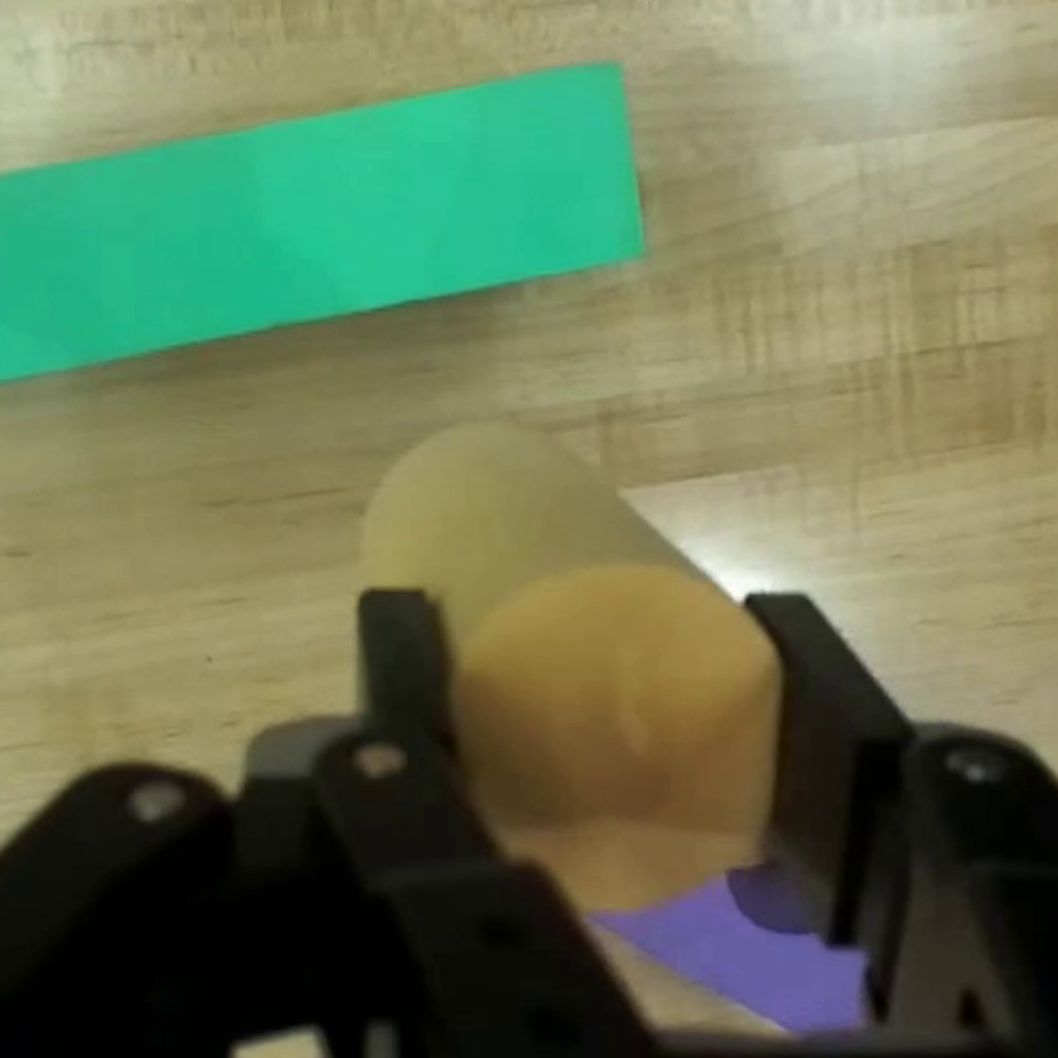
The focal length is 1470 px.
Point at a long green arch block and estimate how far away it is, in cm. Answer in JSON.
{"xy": [229, 235], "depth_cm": 26.9}
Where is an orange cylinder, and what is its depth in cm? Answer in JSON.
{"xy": [619, 743], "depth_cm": 15.0}
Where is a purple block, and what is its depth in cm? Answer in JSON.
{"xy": [751, 964], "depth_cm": 35.3}
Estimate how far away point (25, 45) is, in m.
0.332
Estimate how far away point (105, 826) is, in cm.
11.3
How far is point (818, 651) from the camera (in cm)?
15.3
